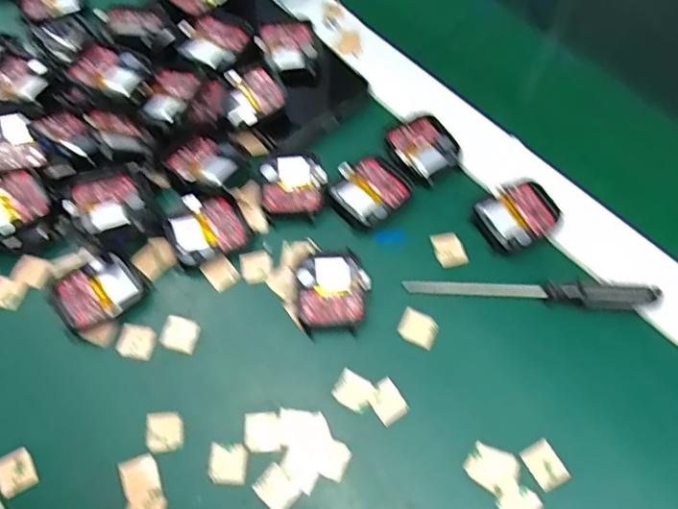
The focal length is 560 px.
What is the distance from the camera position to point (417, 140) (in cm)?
34.5

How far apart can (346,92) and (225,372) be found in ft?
0.633

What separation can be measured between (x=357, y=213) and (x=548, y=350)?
126mm

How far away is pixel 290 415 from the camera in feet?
0.909

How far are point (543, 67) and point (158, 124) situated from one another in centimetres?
67.4

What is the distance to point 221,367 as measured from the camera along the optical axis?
0.288m

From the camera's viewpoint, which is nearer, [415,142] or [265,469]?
[265,469]

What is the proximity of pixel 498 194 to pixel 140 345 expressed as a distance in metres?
0.215

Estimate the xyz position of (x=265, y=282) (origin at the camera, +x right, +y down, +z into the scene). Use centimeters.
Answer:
(-4.0, 1.6, 31.0)

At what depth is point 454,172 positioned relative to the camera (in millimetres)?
339

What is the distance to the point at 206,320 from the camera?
0.989 ft

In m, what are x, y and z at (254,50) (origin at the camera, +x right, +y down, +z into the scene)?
(-0.053, -0.128, 0.354)

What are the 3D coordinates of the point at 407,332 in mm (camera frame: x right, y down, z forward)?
(36, 41, 297)

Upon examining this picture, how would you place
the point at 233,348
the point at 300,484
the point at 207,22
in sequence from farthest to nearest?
the point at 207,22 > the point at 233,348 > the point at 300,484

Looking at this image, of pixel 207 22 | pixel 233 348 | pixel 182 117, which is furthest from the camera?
pixel 207 22

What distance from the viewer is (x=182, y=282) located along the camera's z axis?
1.018ft

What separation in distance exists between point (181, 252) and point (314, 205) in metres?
0.080

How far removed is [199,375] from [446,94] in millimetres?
229

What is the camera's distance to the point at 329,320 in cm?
29.1

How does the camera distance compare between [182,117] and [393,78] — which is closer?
[182,117]

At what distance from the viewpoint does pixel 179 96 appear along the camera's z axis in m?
0.339

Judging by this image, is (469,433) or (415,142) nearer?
(469,433)

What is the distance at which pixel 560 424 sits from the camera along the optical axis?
27.6cm
